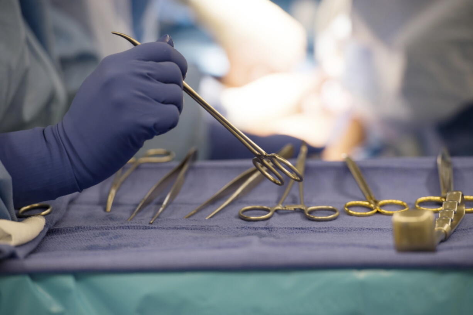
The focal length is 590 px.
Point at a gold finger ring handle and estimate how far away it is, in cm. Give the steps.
Pixel: (391, 202)
Edges: (376, 207), (408, 205)
Size in pixels = sqrt((408 - 376)**2 + (207 - 205)**2) = 32 px
Physical size ~ 3.0 cm
Depth = focal length * physical size / size in pixels = 590 * 3.0 / 32 = 55.3 cm
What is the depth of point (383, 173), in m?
0.619
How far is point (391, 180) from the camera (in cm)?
61.2
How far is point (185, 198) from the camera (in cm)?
61.3
